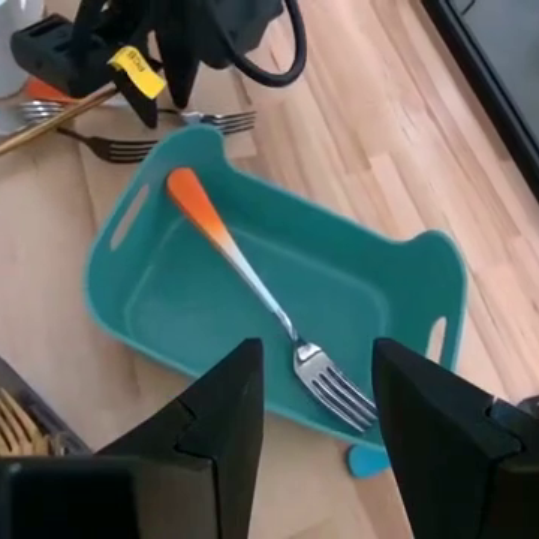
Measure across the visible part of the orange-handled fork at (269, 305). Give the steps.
True size ≈ 20.3 cm
Opposite edges: (169, 176), (365, 429)
Size in pixels = √((365 − 169)² + (429 − 176)²) = 320 px
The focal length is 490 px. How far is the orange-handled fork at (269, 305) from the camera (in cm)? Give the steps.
Distance from the camera = focal length × true size / size in pixels = 490 × 20.3 / 320 = 31.1 cm
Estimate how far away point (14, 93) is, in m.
0.36
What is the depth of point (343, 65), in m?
0.46
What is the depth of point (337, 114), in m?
0.43
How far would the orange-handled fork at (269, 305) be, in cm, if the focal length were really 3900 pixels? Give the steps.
Distance from the camera = focal length × true size / size in pixels = 3900 × 20.3 / 320 = 247.4 cm
